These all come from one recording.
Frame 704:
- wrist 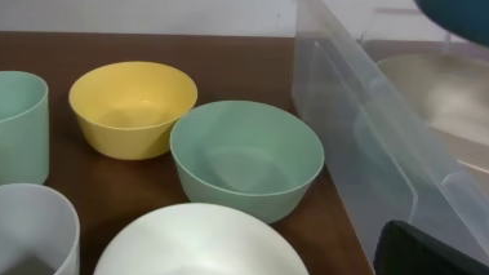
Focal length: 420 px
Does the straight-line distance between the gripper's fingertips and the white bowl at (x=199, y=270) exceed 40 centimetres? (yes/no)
no

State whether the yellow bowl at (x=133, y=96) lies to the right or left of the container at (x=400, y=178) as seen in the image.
left

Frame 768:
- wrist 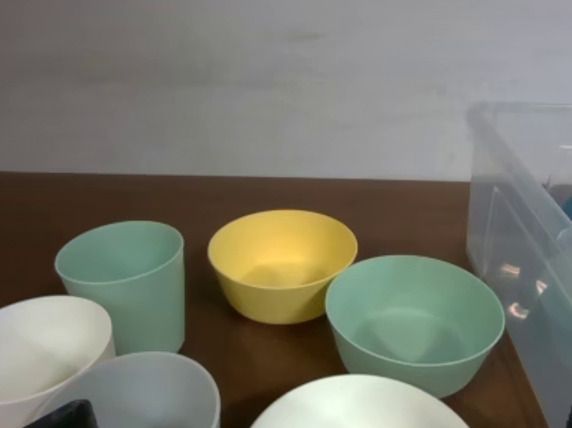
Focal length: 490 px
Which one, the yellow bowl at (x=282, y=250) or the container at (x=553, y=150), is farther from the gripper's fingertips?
the container

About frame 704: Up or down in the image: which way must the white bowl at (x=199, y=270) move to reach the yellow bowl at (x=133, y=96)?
up

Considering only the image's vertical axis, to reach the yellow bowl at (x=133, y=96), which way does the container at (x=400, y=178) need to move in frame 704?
up

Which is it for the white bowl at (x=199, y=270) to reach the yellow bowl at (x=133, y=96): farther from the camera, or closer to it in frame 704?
farther

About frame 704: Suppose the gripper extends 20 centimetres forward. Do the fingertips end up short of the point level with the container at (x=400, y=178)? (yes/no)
no

